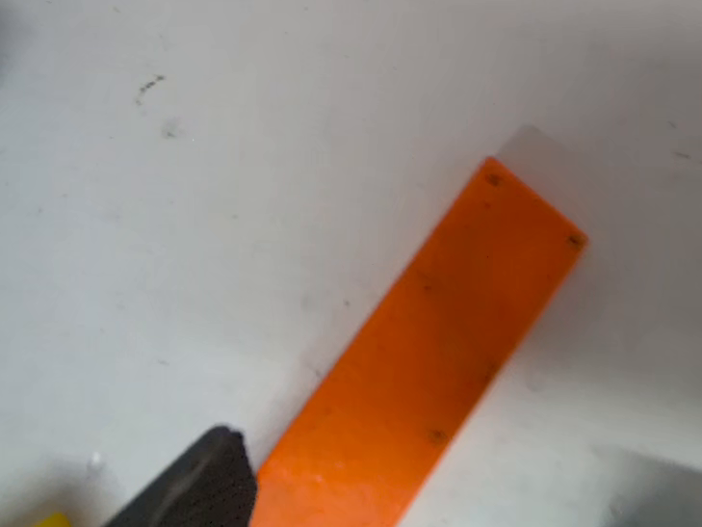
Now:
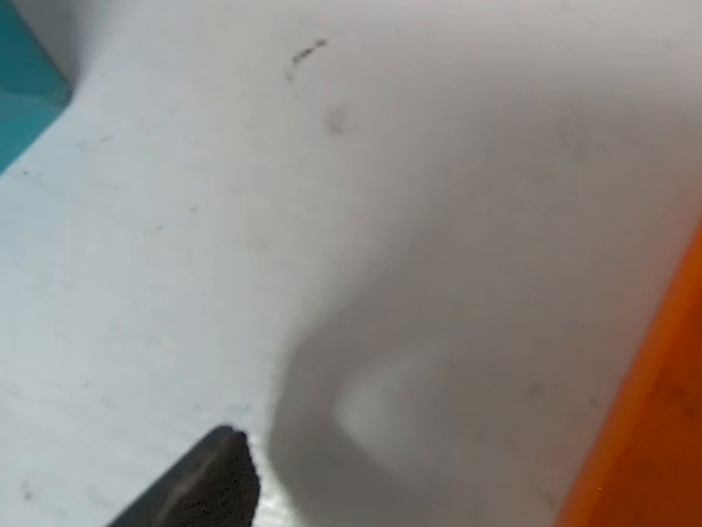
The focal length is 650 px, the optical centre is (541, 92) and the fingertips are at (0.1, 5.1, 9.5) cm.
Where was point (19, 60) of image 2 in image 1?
out of view
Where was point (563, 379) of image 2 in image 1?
[329, 287]
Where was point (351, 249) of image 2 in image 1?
[182, 215]
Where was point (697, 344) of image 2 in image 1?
[440, 248]
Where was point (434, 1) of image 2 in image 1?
[239, 48]
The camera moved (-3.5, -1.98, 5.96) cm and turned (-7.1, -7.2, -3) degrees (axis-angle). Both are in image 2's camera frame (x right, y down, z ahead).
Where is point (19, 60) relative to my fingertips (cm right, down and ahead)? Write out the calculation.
Same point in image 1: out of view, so can't triangulate
Estimated depth: about 9.8 cm
Right of the camera = (x - centre x) * depth / focal length = (19 - 541) * 9.8 / 650 = -7.9 cm
Down from the camera = (y - centre y) * depth / focal length = (60 - 92) * 9.8 / 650 = -0.5 cm
Offset = (right, down, depth) - fingertips = (-7.9, -0.5, 9.8) - (0.1, 5.1, 9.5) = (-8.0, -5.6, 0.3) cm
Would closing now pinch that exact spot? no
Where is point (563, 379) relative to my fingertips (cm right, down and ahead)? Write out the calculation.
Same point in image 1: (329, 287)
Lens distortion: small
With the camera's turn undone = (329, 287) rotated by (7.1, 7.2, 3) degrees = (414, 189)
Shift in y = 189 - 379 = -190 px
Pixels from centre = 189 - 92 = 97 px
Depth = (focal length * move down - pixels from centre * move ahead) / shift = (650 * (-1.98) - 97 * 5.96) / (-190) = (-1287 - 578.12) / (-190) = -1865.12 / (-190) = 9.8 cm
Right of the camera: about 0.3 cm
Down from the camera: about 4.1 cm
Offset = (right, down, depth) - fingertips = (0.3, 4.1, 9.8) - (0.1, 5.1, 9.5) = (0.2, -1.0, 0.3) cm
Would closing now pinch that exact spot? maybe
